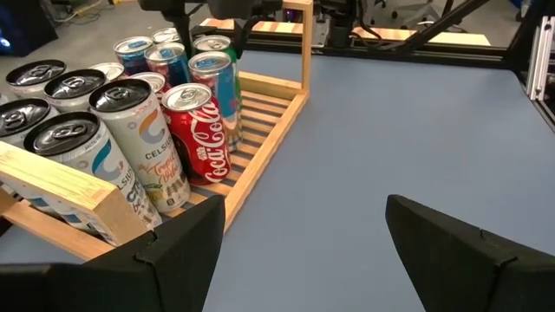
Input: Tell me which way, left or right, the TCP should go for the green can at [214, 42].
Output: Left, that's it.
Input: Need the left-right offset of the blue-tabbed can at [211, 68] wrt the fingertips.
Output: Approximately 0.09 m to the left.
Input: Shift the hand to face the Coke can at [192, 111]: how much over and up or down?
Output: Move 0.10 m to the left and 0.00 m up.
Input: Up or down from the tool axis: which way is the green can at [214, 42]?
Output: To aim directly at the green can at [214, 42], the end effector must shift, in its own frame, up.
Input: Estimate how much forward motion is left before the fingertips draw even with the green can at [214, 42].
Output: Around 0.33 m forward.
